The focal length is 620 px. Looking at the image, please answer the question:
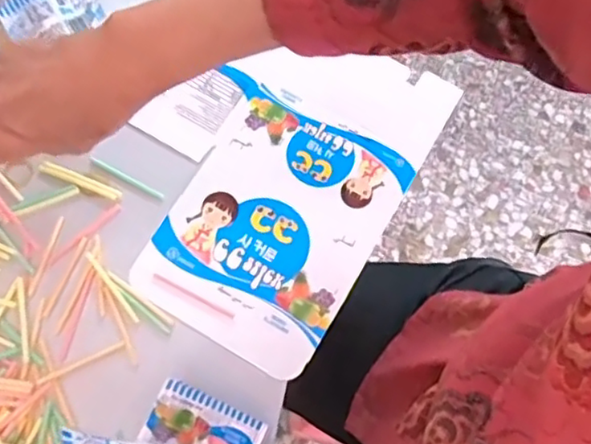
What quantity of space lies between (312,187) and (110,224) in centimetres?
14.7

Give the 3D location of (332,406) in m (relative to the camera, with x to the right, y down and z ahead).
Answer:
(0.037, 0.181, 0.613)

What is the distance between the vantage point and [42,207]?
445 mm

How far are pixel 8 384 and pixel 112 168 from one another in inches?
6.39

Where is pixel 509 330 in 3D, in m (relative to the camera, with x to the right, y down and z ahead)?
(0.135, 0.068, 0.393)

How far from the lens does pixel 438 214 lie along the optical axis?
1170 millimetres

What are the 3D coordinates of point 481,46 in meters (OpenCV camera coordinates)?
(0.101, -0.095, 0.339)

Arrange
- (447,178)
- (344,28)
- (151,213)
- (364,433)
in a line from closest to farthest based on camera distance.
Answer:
(344,28) < (151,213) < (364,433) < (447,178)

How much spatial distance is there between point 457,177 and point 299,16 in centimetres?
92.4

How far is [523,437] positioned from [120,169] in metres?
0.320

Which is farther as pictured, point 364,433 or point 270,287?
point 364,433

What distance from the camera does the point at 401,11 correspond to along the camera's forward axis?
321 mm

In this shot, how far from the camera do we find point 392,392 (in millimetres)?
519

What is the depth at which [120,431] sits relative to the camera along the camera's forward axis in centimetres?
40.2

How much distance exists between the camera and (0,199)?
1.456 ft

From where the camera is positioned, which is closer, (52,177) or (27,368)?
(27,368)

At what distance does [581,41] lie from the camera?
0.267 metres

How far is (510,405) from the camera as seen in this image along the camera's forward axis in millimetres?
342

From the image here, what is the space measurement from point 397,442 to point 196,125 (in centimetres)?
27.8

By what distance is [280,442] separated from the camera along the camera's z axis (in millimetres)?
1014

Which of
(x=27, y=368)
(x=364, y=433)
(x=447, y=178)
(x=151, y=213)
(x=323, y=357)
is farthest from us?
(x=447, y=178)

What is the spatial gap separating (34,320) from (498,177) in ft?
3.257

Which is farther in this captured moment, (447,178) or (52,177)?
(447,178)
